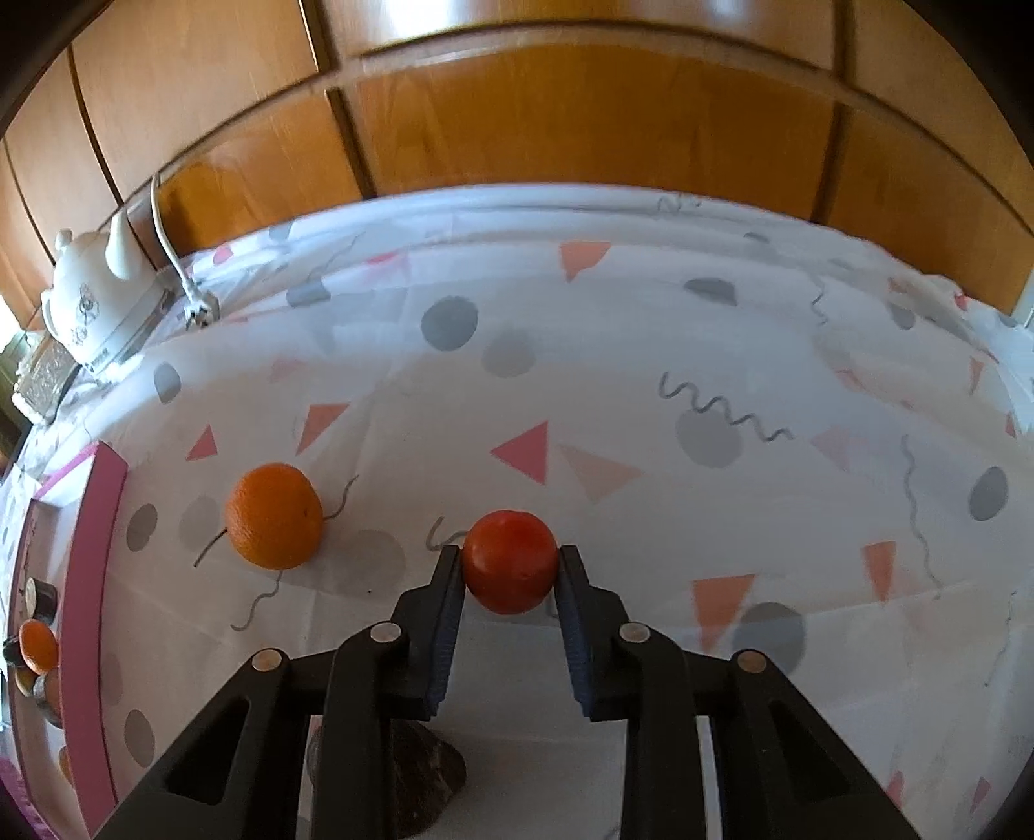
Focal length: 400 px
What does the small red fruit at (511, 561) measure across? Tell me briefly.
That'd be about 2.7 centimeters.

How far apart, point to point, are the dark fruit at (421, 776) and the small orange at (273, 514)? Tell me briefly.
I get 9.6 centimeters.

